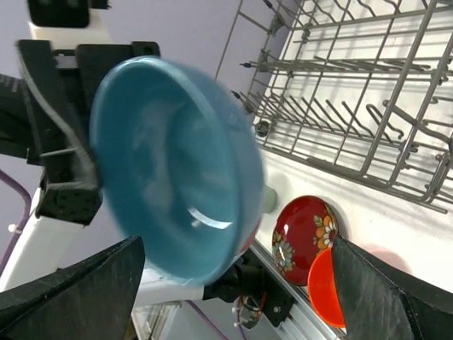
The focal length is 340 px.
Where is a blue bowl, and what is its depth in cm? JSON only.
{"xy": [171, 140], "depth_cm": 20.5}
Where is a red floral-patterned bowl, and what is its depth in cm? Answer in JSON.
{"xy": [306, 226], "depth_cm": 60.2}
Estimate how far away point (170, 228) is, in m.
0.207
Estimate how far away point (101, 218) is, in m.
0.786
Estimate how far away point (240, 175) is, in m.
0.137
